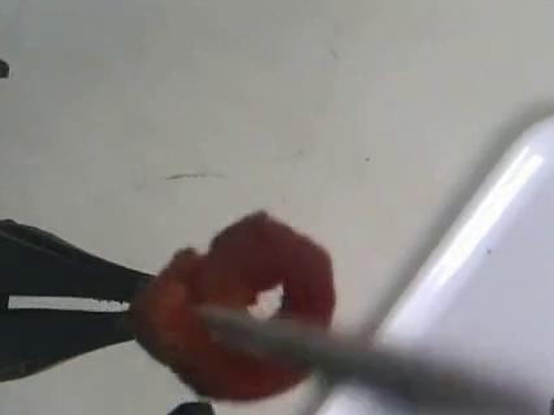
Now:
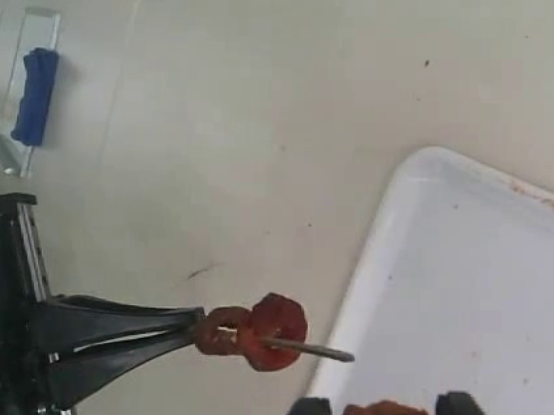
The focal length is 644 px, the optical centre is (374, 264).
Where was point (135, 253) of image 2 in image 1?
[76, 129]
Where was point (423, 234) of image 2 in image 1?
[551, 214]
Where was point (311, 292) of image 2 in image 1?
[364, 242]
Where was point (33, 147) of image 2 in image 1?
out of view
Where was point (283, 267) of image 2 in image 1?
[322, 203]
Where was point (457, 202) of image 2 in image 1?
out of view
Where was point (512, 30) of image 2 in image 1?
out of view
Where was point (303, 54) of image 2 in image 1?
out of view
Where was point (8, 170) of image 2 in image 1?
out of view
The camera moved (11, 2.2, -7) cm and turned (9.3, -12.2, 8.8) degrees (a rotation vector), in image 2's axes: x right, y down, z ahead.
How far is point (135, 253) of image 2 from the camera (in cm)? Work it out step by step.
In image 1: (76, 129)
Lens distortion: small
Without the rotation = (76, 129) rotated by (-9.3, 12.2, -8.8) degrees = (225, 274)
Parallax in x = 225 - 135 = 90 px
Pixels from centre = 225 - 374 = -149 px
Depth = (focal length * move right - pixels from centre * move ahead) / parallax = (644 * 11 - (-149) * (-7)) / 90 = (7084 - 1043) / 90 = 6041 / 90 = 67.1 cm
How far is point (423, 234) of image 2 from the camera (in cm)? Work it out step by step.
In image 1: (551, 214)
Lens distortion: small
Without the rotation = (551, 214) rotated by (-9.3, 12.2, -8.8) degrees = (706, 279)
Parallax in x = 706 - 423 = 283 px
Pixels from centre = 706 - 374 = 332 px
Depth = (focal length * move right - pixels from centre * move ahead) / parallax = (644 * 11 - 332 * (-7)) / 283 = (7084 - (-2324)) / 283 = 9408 / 283 = 33.2 cm
